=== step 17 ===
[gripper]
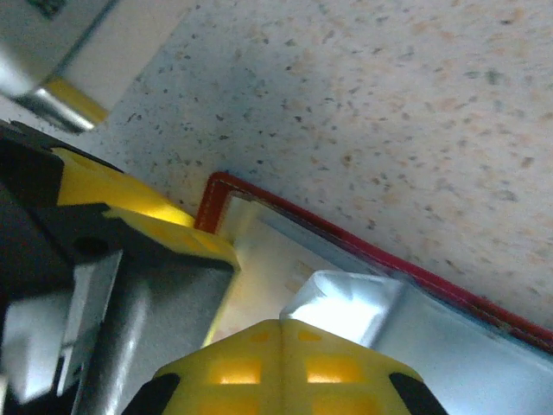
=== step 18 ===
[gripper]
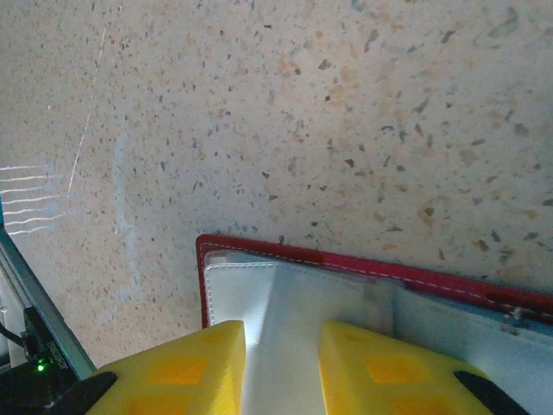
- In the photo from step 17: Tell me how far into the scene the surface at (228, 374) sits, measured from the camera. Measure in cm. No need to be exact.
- 7 cm
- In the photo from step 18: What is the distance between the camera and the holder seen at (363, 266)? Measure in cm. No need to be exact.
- 9 cm
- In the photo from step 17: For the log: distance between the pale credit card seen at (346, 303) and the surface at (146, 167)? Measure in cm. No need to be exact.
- 10 cm
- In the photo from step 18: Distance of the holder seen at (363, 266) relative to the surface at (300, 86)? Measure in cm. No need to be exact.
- 5 cm
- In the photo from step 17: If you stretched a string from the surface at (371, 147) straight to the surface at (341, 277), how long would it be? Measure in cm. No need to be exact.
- 5 cm
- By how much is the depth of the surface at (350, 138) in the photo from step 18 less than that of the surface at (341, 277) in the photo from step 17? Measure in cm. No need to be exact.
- 3 cm
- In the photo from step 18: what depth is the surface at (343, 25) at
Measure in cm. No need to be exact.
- 8 cm
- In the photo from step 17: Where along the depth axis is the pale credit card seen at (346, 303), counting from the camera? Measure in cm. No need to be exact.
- 12 cm
